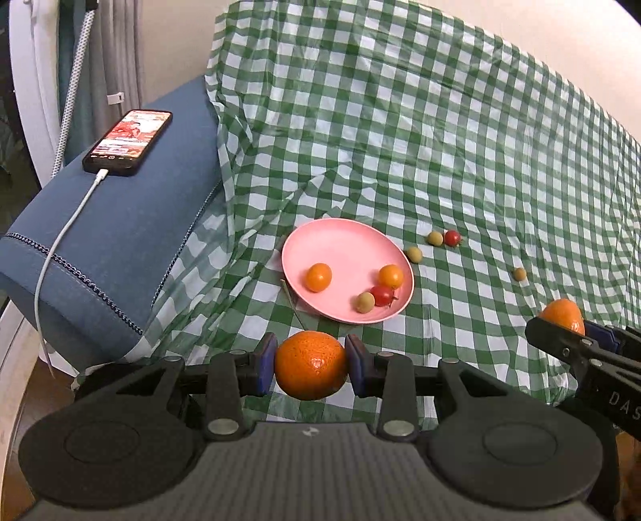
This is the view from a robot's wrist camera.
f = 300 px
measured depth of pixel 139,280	27.2 centimeters
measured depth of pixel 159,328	28.8 centimeters
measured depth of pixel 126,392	6.9 centimeters
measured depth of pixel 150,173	30.1 centimeters
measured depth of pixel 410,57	54.4 centimeters
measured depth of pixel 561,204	58.9 centimeters
